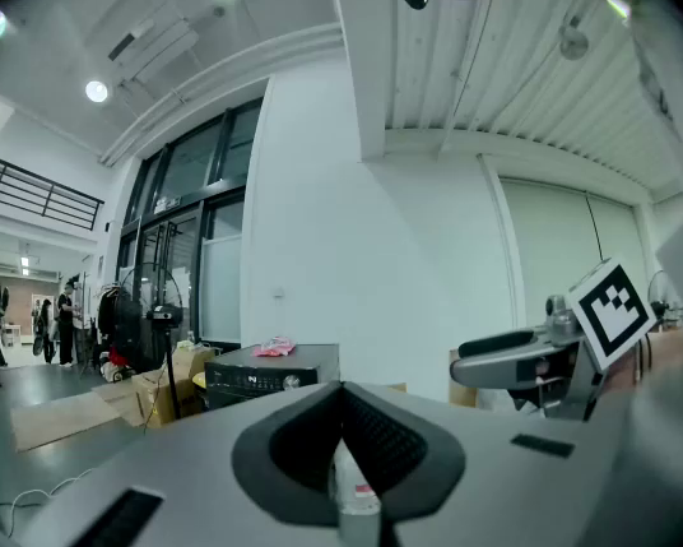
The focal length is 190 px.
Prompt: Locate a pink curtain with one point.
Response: I don't see a pink curtain.

